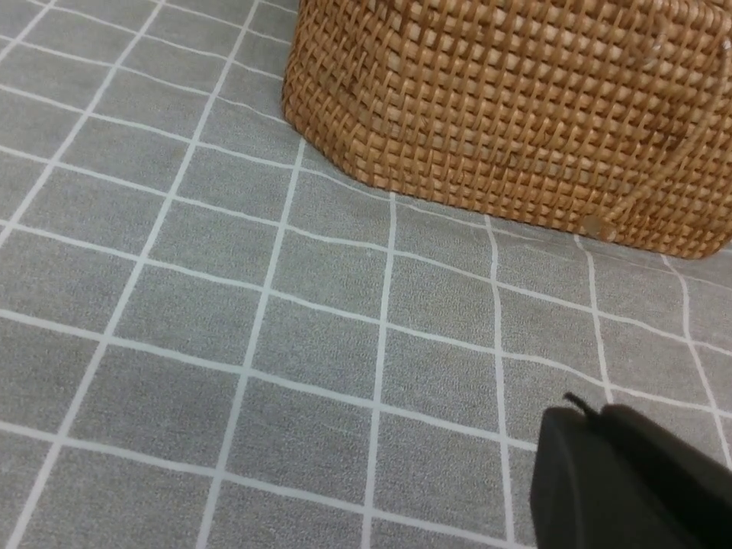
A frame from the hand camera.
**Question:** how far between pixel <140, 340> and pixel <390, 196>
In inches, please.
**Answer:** 6

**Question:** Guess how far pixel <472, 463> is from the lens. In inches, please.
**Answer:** 10

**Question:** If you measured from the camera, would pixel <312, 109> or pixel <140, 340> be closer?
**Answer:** pixel <140, 340>

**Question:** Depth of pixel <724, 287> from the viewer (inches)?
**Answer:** 14

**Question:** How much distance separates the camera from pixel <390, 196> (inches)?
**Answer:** 13

